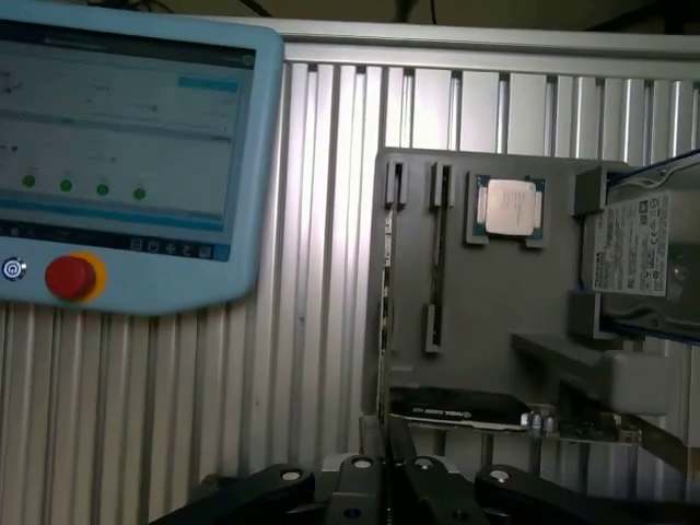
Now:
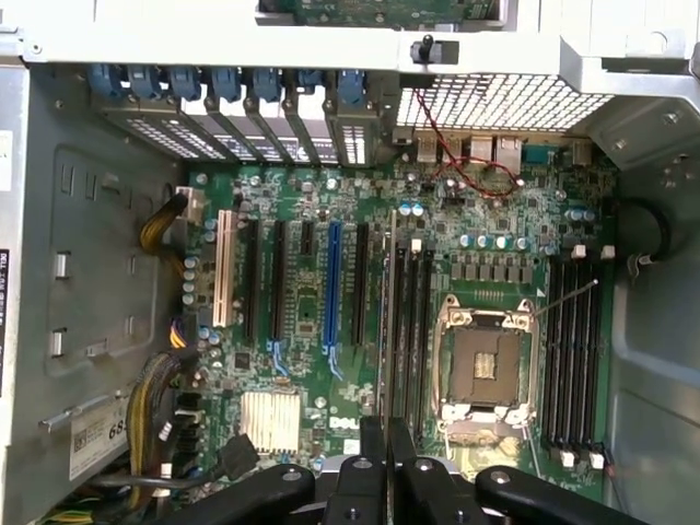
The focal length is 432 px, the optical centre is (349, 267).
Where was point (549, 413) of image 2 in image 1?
out of view
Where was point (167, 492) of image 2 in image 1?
out of view
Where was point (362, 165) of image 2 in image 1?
out of view
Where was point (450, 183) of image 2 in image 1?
out of view
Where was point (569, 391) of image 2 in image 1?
out of view
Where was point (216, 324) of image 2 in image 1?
out of view
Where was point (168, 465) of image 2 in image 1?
out of view
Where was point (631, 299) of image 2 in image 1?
out of view
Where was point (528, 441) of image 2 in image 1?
out of view
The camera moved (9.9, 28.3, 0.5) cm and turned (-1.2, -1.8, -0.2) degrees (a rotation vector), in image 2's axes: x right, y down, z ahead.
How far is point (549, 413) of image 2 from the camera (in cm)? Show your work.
In image 1: out of view, so can't triangulate
Estimated depth ≈ 31.8 cm
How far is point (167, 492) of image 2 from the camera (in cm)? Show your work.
In image 1: out of view, so can't triangulate
Estimated depth ≈ 28.2 cm
